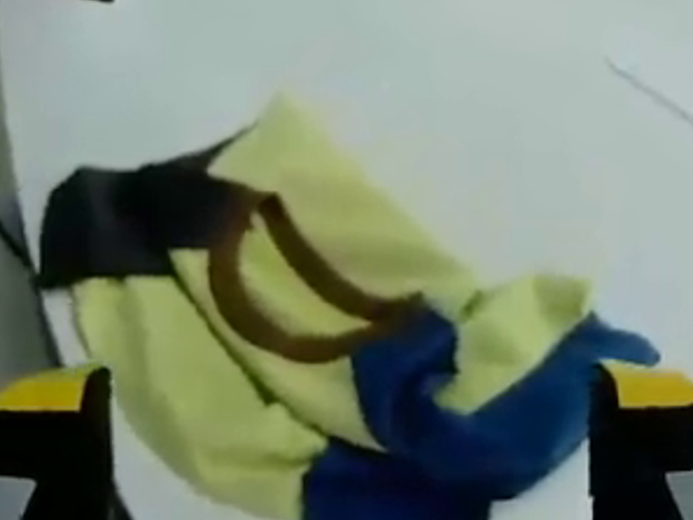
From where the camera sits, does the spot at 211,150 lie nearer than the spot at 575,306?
No
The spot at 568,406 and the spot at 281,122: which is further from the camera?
The spot at 281,122
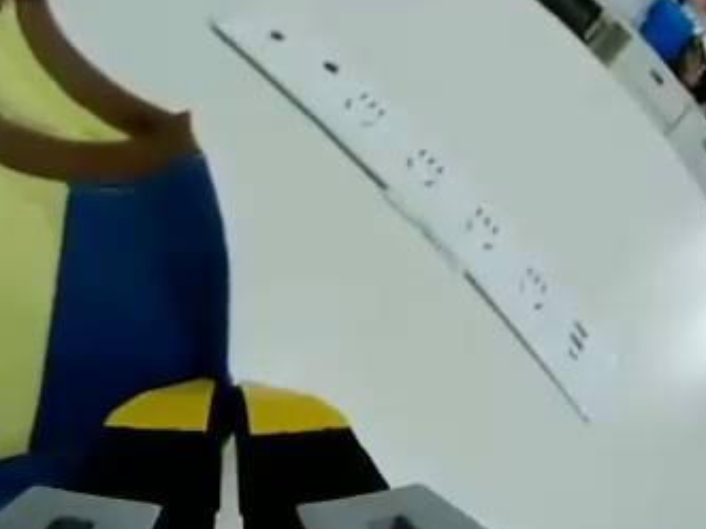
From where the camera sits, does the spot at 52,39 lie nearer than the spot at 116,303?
No
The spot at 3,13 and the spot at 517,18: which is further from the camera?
The spot at 517,18
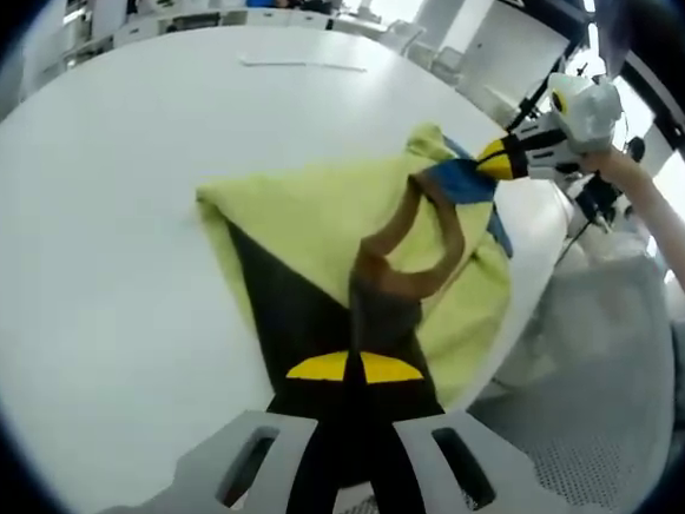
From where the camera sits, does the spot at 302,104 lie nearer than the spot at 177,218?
No
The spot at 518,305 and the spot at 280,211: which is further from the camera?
The spot at 518,305
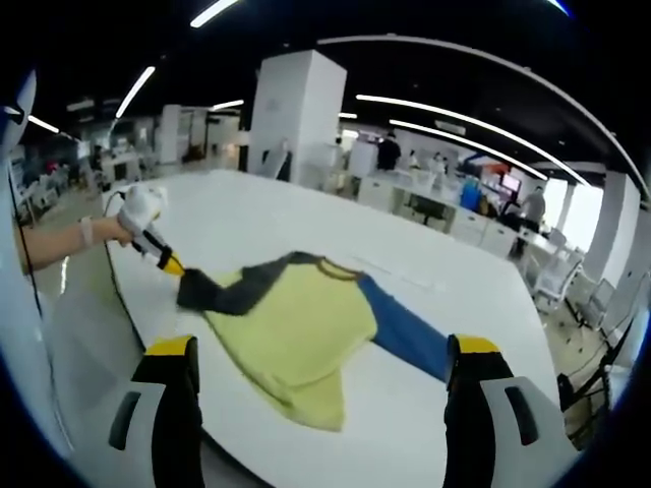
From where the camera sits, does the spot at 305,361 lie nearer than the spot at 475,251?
Yes
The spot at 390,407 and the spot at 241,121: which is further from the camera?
The spot at 241,121
